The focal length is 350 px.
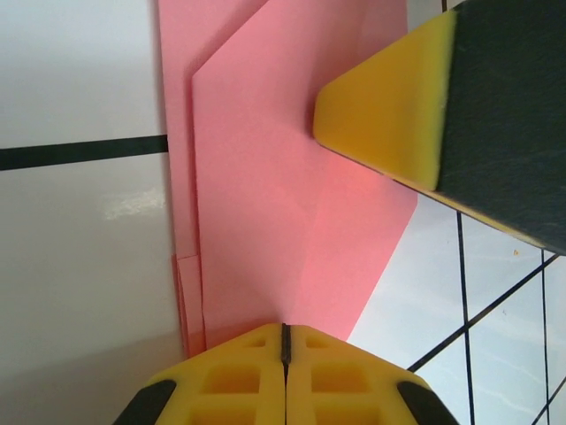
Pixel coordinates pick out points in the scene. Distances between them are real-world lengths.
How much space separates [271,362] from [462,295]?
0.424 feet

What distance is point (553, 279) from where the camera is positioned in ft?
0.777

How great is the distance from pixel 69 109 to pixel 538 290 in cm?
26.6

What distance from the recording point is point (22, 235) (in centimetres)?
6.6

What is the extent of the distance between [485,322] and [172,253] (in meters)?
0.171

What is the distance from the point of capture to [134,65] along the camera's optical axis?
77 millimetres

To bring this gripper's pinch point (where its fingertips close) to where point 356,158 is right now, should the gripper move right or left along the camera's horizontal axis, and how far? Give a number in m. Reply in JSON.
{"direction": "right", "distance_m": 0.017}

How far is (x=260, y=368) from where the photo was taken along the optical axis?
0.070 m

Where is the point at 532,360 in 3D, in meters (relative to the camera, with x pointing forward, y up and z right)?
(0.221, -0.093, 0.161)

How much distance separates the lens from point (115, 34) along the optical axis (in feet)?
0.243

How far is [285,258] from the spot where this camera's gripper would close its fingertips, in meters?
0.023

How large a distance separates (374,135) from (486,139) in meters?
0.023

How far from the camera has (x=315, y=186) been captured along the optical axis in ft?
0.353

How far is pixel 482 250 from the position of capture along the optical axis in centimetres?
17.5

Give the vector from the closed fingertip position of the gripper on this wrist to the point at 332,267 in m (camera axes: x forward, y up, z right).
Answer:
(0.020, 0.017, 0.015)

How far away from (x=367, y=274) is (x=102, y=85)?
0.322ft

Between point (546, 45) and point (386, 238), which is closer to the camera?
point (546, 45)

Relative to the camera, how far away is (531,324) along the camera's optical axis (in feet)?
0.715

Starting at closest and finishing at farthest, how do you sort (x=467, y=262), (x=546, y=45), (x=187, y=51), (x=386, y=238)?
1. (x=546, y=45)
2. (x=187, y=51)
3. (x=386, y=238)
4. (x=467, y=262)

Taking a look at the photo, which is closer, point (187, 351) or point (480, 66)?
point (480, 66)

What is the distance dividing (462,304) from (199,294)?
13.4 cm

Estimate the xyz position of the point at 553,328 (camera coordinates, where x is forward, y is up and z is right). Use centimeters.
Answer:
(24.1, -7.9, 18.9)

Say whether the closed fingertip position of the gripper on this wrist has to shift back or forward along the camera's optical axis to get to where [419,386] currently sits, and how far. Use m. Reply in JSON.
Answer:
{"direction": "back", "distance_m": 0.031}

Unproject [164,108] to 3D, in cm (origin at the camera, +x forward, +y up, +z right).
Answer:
(8.1, 2.5, -2.7)

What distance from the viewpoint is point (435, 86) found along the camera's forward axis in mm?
69

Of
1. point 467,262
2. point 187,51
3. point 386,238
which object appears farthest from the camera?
point 467,262

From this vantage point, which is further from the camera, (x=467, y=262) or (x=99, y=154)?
(x=467, y=262)
